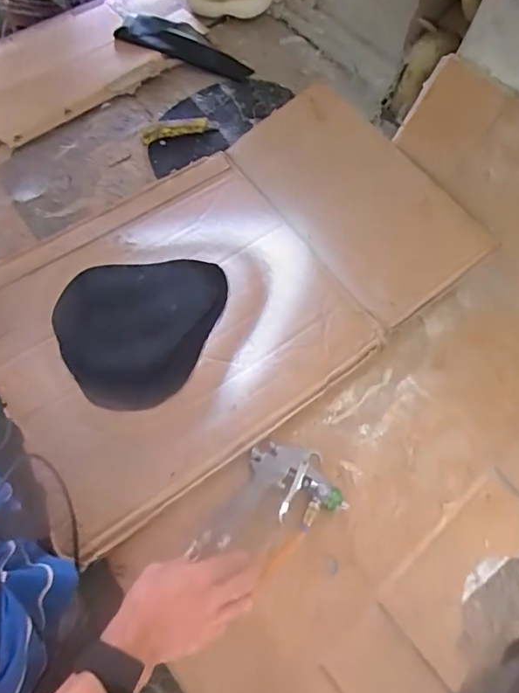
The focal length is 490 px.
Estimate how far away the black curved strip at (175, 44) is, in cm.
101.1
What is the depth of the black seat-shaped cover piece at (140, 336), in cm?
77.2
